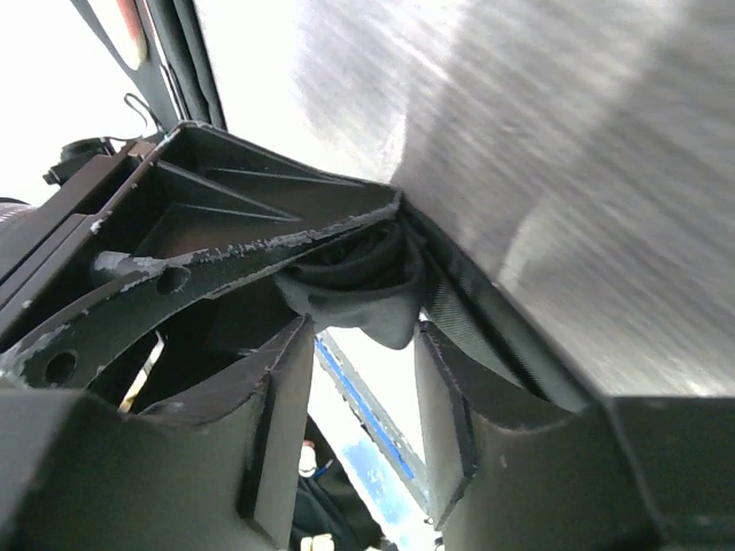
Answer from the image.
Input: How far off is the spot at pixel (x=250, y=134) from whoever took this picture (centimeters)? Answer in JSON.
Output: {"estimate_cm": 28.8}
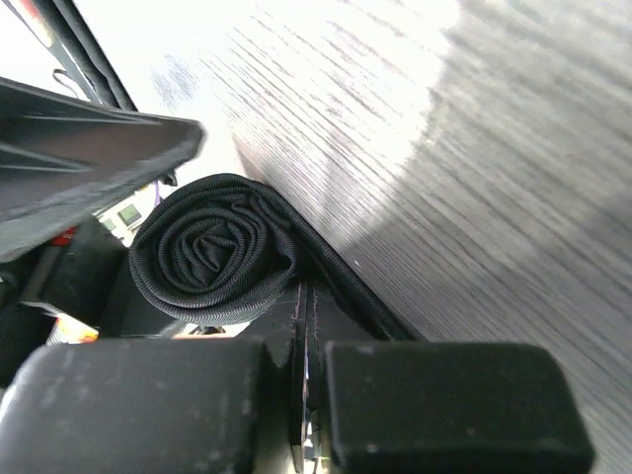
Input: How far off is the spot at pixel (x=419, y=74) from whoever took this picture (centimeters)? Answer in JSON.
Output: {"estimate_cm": 4.8}
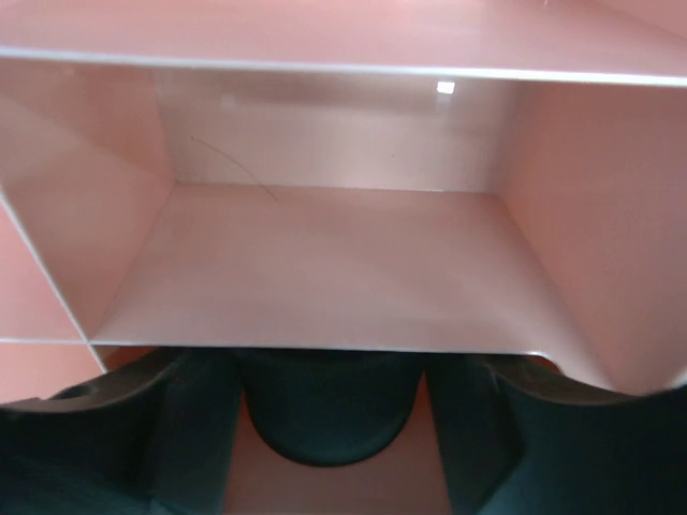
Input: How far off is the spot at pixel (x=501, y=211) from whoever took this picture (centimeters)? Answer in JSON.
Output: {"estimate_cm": 13.4}
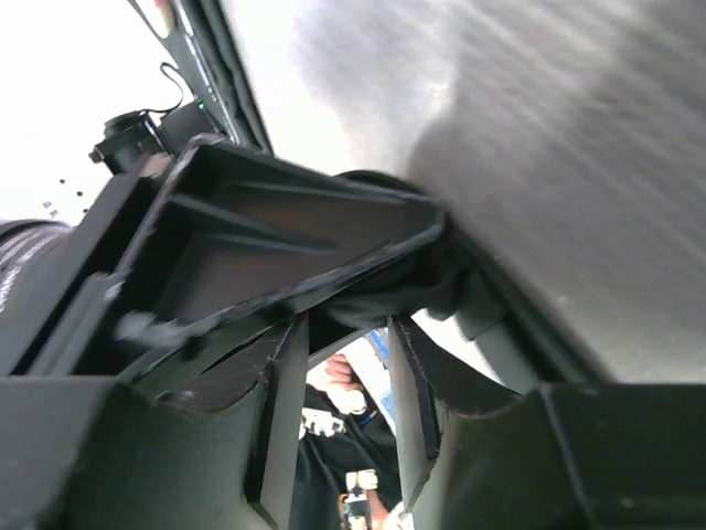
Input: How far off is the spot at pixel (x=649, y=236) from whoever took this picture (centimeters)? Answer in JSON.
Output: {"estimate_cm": 7.4}
